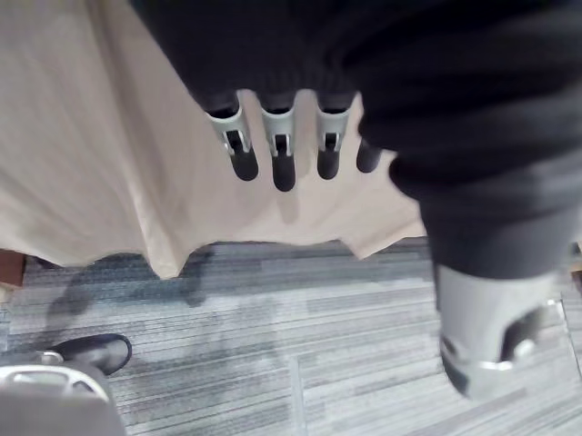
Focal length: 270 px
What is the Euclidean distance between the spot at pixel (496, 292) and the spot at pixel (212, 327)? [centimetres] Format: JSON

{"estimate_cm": 56.7}

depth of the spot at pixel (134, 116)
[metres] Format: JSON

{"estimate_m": 0.141}

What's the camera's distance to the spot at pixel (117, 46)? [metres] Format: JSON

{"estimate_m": 0.114}

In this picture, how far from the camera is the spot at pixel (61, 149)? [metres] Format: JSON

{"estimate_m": 0.145}

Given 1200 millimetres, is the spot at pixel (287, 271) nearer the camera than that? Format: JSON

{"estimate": true}

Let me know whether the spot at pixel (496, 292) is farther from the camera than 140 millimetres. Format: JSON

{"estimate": false}

